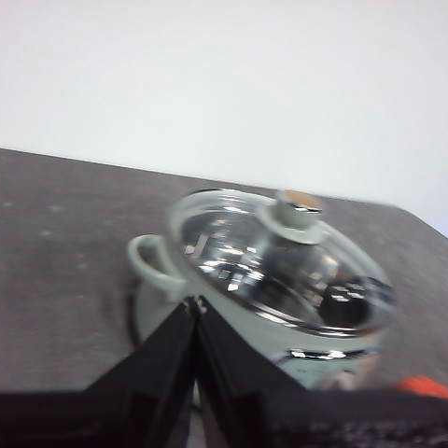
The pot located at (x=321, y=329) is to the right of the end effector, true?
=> Yes.
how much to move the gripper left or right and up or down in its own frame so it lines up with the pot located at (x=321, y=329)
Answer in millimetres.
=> Right: 99 millimetres, down: 120 millimetres.
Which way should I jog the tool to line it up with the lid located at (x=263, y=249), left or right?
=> right
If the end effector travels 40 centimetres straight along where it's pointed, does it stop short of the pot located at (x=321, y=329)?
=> No.
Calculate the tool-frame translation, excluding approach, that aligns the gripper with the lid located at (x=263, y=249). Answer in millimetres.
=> Right: 73 millimetres, down: 108 millimetres.
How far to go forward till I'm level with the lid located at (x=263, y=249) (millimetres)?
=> Roughly 292 millimetres.
